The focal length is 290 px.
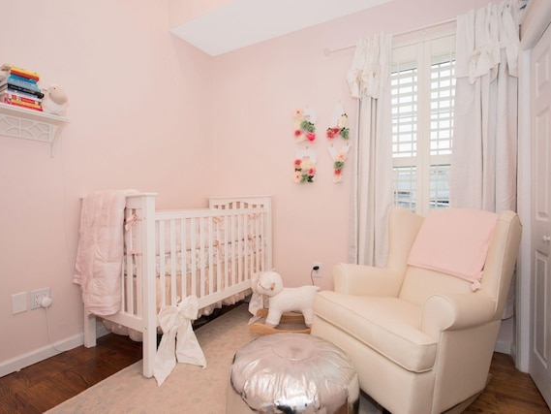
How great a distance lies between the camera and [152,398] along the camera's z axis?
1386 millimetres

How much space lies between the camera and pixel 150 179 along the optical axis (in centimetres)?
241

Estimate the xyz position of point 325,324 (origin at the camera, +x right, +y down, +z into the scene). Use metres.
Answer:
(0.26, 0.61, 1.52)

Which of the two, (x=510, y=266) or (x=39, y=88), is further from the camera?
(x=39, y=88)

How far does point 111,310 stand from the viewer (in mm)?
1660

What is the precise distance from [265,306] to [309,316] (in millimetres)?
391

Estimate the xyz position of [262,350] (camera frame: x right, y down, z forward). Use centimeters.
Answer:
(-5, 57, 116)

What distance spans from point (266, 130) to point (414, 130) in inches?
50.1

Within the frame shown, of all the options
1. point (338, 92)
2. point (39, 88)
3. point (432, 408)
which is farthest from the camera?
point (338, 92)

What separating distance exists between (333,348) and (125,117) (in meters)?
2.13

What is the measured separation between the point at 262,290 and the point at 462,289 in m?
1.20

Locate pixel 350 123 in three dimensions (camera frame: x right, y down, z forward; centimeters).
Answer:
(60, -67, 236)

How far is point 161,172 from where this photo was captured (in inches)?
98.7

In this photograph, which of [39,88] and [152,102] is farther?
[152,102]

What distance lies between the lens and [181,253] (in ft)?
5.69

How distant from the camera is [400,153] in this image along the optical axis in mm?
2199

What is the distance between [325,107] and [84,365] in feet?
8.10

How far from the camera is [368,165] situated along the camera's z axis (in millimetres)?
2213

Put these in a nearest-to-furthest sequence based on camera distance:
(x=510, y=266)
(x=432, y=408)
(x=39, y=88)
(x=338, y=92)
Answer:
(x=432, y=408)
(x=510, y=266)
(x=39, y=88)
(x=338, y=92)

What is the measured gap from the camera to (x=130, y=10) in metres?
2.22

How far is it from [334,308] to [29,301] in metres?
1.76

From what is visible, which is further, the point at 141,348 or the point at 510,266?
the point at 141,348

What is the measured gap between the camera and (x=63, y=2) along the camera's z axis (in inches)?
71.5
